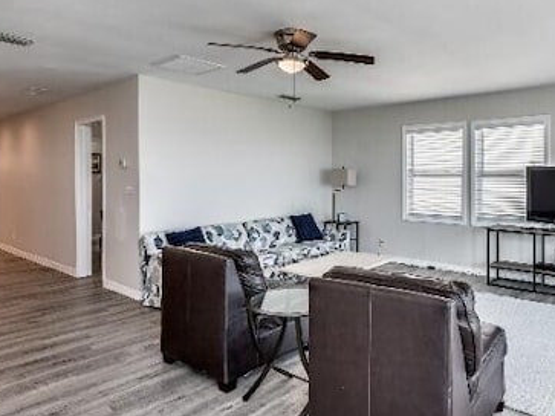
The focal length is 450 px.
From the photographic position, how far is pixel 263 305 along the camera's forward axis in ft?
9.99

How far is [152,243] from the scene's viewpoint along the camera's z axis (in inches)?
204

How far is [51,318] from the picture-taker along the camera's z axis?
4.86 m

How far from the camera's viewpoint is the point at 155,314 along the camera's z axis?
16.1 ft

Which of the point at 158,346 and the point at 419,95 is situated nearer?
the point at 158,346

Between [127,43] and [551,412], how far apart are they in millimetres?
4129

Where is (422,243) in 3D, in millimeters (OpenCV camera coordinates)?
(2193, 531, 6571)

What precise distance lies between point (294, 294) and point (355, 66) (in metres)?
2.44

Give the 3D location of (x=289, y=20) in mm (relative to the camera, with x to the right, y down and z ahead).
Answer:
(98, -1355, 3180)

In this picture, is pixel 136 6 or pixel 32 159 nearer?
pixel 136 6

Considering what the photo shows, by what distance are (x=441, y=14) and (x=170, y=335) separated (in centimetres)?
304

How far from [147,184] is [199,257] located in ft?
7.65

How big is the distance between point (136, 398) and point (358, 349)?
5.42ft

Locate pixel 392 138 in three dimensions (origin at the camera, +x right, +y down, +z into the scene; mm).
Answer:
(1815, -1097, 6828)

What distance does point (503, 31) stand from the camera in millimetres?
3206

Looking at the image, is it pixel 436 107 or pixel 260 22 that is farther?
pixel 436 107

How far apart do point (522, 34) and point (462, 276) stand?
3.58 metres

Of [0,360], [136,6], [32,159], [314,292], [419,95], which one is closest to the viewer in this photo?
[314,292]

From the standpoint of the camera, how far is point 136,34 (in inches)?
145

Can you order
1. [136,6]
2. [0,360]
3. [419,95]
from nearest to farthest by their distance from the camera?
[136,6] → [0,360] → [419,95]

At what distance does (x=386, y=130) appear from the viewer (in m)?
6.90

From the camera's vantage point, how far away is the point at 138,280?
539 centimetres

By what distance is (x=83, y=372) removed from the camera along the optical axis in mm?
3561
